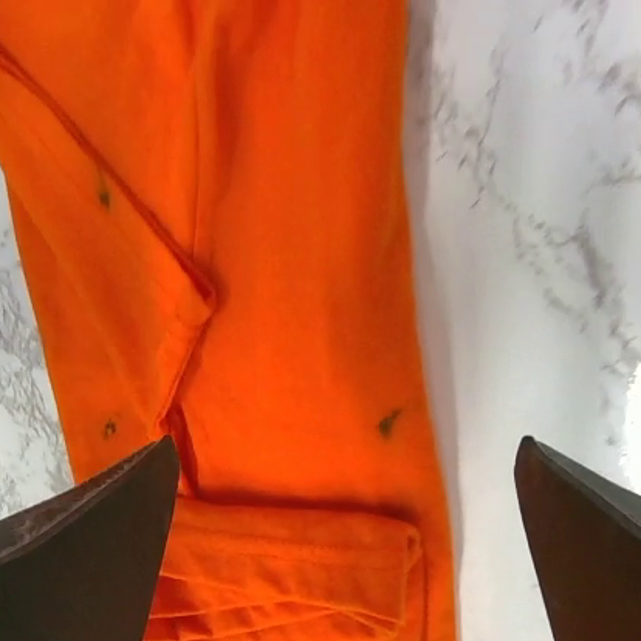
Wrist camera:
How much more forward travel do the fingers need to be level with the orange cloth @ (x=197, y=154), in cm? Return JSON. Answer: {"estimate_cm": 12.0}
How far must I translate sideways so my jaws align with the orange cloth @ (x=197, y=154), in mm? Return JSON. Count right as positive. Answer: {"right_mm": -53}
